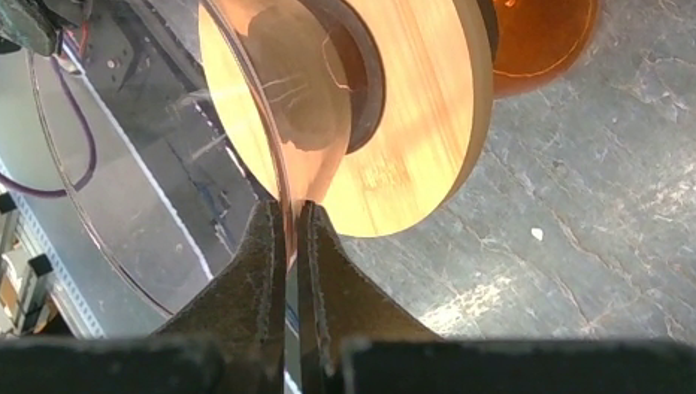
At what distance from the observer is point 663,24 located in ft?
0.887

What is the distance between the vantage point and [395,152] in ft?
0.667

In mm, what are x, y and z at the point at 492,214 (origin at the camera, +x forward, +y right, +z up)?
(367, 79, -9)

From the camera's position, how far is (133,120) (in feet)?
0.649

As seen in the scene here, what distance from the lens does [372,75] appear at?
196 millimetres

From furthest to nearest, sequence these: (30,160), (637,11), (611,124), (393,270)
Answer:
(30,160), (393,270), (611,124), (637,11)

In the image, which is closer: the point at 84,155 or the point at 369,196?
the point at 84,155

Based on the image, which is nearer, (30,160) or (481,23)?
(481,23)

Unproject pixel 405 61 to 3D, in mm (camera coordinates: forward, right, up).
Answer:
(187, 17, 40)

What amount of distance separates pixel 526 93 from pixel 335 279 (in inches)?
9.83

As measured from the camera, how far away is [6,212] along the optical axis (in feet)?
2.972

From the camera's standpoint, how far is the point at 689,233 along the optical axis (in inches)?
11.84

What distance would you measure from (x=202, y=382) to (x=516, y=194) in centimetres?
33.0

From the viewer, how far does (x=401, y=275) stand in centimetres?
43.5

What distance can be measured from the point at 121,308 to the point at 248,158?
0.630m

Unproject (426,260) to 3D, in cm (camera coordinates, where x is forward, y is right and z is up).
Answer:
(41.4, 4.8, -3.9)

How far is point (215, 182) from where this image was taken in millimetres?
205

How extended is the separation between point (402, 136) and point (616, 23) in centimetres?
14.2

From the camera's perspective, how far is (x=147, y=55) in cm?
19.0

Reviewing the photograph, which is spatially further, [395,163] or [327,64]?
[395,163]

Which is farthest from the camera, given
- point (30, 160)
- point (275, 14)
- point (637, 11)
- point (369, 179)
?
point (30, 160)

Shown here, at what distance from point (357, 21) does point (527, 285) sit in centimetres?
22.7

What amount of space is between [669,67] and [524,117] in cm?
7.2
